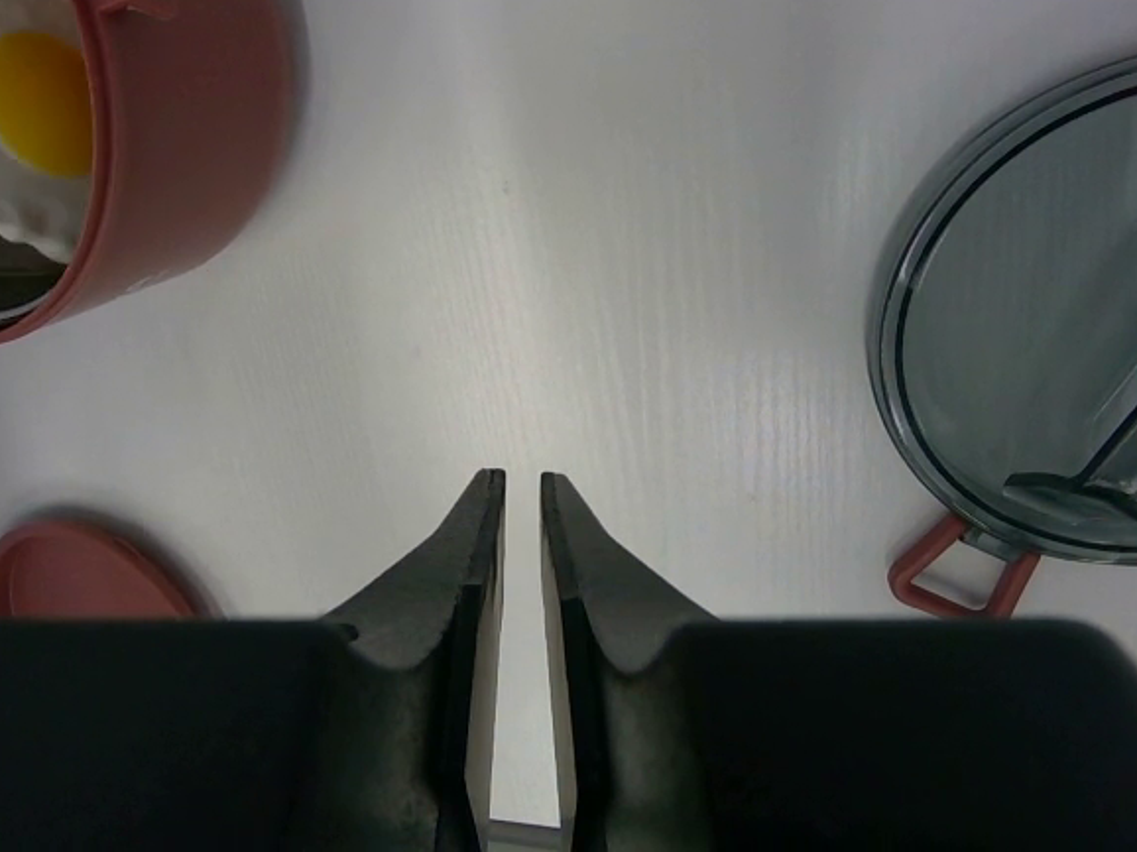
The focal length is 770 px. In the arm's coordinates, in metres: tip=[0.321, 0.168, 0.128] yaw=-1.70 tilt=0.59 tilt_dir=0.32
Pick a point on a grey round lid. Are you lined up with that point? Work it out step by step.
Grey round lid: at (1014, 311)
Going straight down, the gripper lands at: (625, 331)
Offset right in the picture ≈ 0.110 m
Offset up in the picture ≈ 0.014 m
Picture right, in the arm's axes = (cos(yaw), sin(yaw)) = (cos(-1.70), sin(-1.70)) = (-0.129, -0.992)
Picture up, in the arm's axes = (-sin(yaw), cos(yaw)) = (0.992, -0.129)
Move = offset right * picture right + offset up * picture up = 0.110 * (-0.129, -0.992) + 0.014 * (0.992, -0.129) = (0.000, -0.111) m
Goal = tip + move = (0.321, 0.168) + (0.000, -0.111) = (0.321, 0.057) m
Length of the move = sqrt(0.000^2 + (-0.111)^2) = 0.111 m
Lined up (within 0.02 m)? 0.111 >= 0.02, so no
